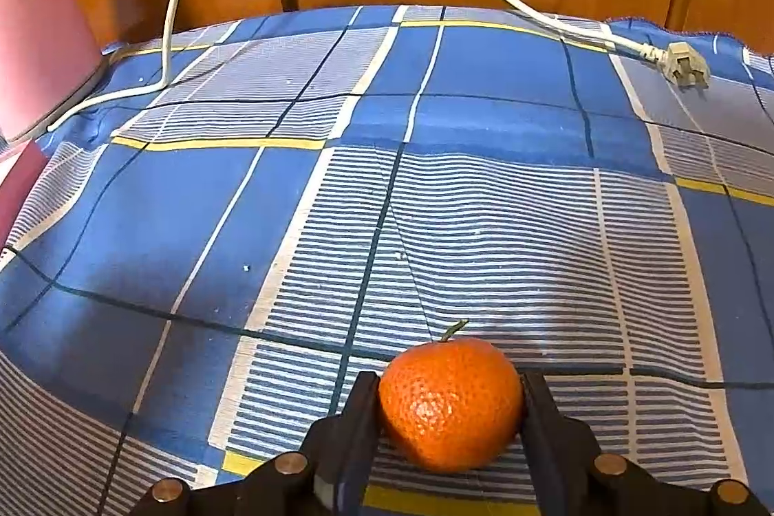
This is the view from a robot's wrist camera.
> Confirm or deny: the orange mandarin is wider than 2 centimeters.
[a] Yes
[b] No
a
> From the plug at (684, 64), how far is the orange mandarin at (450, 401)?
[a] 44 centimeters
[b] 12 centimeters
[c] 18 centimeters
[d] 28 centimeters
d
